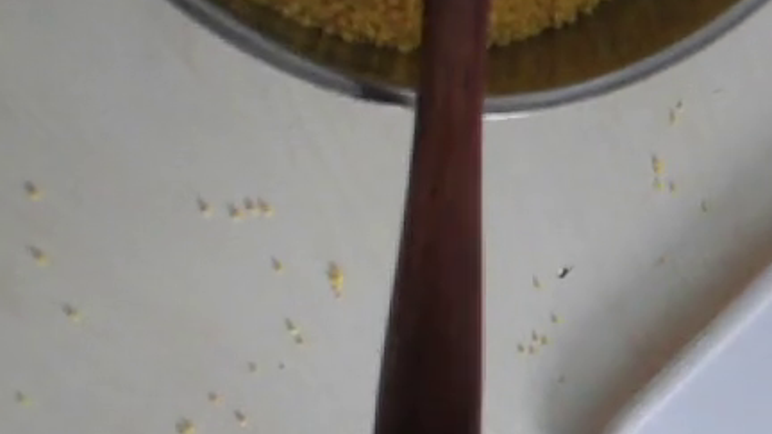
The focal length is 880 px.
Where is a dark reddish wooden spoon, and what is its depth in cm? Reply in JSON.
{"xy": [426, 431], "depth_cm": 10.6}
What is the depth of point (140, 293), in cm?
18.1
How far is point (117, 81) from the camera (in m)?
0.162
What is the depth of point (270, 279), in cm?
19.0
